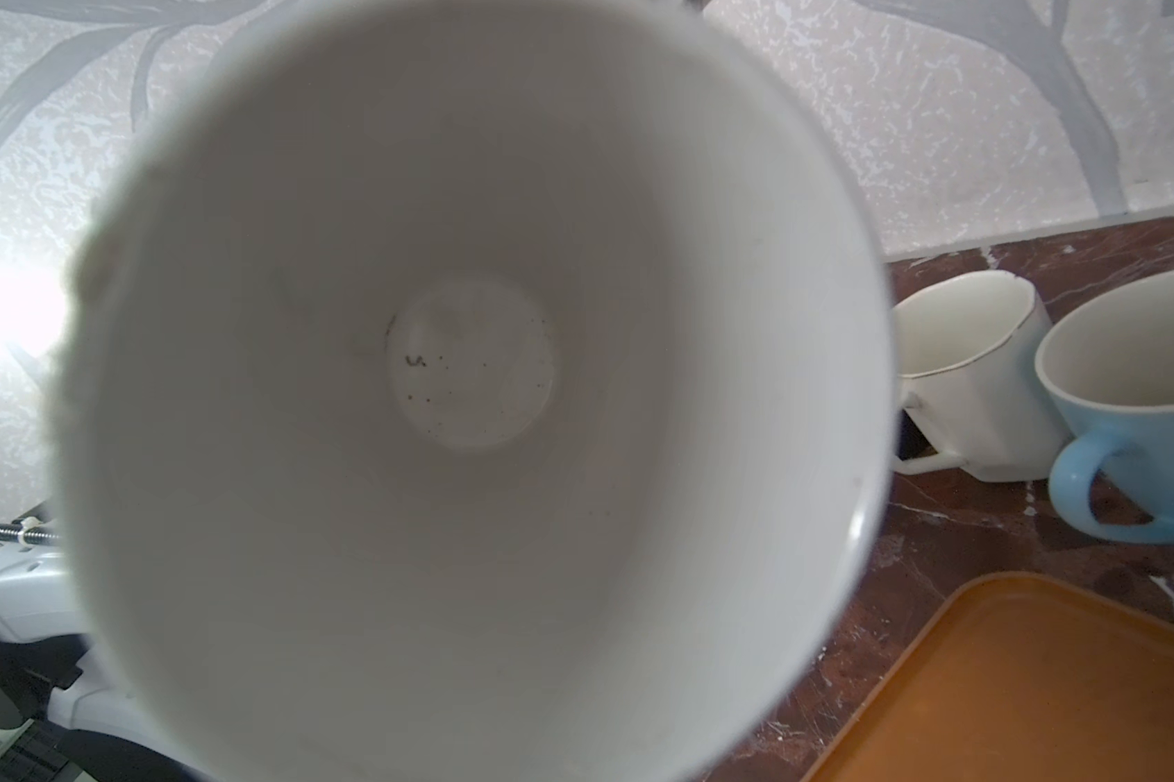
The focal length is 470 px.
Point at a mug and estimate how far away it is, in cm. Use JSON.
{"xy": [973, 326], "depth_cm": 30.8}
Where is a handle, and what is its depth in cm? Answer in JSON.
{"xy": [1079, 461], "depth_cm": 20.3}
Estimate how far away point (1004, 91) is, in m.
0.41
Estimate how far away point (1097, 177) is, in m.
0.40
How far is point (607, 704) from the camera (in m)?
0.07
